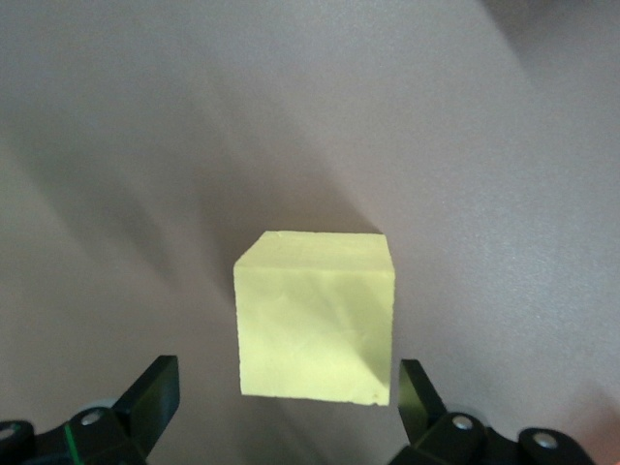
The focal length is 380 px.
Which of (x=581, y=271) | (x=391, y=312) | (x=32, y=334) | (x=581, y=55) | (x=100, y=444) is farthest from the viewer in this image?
(x=32, y=334)

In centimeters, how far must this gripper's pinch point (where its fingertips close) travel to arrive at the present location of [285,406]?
7.8

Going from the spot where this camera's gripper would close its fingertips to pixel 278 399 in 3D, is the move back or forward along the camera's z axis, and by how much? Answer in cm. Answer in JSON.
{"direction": "forward", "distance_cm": 6.4}

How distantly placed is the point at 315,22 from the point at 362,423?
22.2cm

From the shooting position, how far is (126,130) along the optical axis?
19.9 cm

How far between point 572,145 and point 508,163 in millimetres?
29

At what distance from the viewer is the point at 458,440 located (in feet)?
0.318

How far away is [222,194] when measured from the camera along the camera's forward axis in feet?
0.660

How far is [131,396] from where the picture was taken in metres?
0.118

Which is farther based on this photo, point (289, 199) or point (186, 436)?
point (186, 436)

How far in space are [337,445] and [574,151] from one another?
209 millimetres

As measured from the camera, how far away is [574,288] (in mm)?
191

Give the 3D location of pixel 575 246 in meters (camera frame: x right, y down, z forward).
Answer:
(0.131, 0.005, 0.186)

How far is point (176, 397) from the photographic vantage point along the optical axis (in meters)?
0.150

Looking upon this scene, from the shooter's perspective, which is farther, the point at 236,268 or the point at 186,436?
the point at 186,436

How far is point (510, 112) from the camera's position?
0.175m

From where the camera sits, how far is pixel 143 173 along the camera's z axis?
20.4 centimetres

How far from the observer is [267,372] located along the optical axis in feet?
0.520

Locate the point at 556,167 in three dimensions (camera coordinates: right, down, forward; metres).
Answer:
(0.116, -0.033, 0.178)

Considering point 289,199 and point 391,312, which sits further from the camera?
point 289,199

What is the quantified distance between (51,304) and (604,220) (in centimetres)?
31.3

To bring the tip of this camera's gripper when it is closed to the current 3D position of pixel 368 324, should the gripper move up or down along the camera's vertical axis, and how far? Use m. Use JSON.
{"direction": "up", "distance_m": 0.028}

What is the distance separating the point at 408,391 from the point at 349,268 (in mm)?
50

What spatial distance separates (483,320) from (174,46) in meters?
0.214

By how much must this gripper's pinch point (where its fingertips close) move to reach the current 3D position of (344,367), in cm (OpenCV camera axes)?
(2.3, -0.9, -1.1)

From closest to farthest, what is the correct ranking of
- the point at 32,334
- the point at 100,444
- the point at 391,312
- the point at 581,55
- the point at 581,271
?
the point at 100,444, the point at 391,312, the point at 581,55, the point at 581,271, the point at 32,334

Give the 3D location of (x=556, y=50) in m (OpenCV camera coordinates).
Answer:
(0.109, -0.083, 0.166)
